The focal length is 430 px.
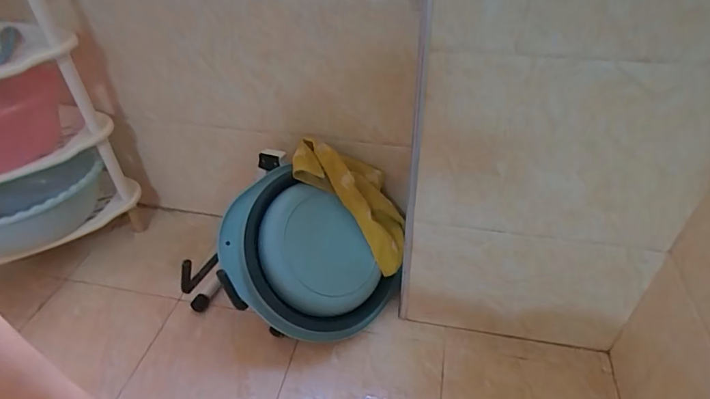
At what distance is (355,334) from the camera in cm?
88.6

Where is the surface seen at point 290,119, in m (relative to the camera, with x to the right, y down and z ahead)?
(-0.140, -0.172, 0.940)

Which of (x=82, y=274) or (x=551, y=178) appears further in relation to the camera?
(x=82, y=274)

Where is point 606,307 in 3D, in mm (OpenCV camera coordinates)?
(452, 194, 780)

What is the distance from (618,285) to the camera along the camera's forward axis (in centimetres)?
74.5

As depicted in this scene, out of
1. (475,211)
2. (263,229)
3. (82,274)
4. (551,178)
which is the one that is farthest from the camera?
(82,274)

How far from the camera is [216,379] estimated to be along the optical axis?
32.85 inches

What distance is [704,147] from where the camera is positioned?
57.1 cm

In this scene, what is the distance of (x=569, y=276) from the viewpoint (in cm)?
75.6

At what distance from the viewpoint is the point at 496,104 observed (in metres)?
0.59

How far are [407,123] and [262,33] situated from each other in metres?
0.33

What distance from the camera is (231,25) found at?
2.708 ft

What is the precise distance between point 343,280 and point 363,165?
25.1cm

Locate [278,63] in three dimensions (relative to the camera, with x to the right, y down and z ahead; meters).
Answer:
(-0.152, -0.269, 0.858)

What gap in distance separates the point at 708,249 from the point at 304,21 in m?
0.72

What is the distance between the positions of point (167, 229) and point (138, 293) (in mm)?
182

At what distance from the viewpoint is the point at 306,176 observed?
868 mm

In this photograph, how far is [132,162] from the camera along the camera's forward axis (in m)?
1.11

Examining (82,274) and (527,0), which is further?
(82,274)

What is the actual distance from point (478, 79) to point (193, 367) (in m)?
0.74

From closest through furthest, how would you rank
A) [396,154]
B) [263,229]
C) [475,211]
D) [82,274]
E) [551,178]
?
[551,178] < [475,211] < [263,229] < [396,154] < [82,274]

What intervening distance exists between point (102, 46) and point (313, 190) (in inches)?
21.36

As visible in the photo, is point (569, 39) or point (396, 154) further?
point (396, 154)
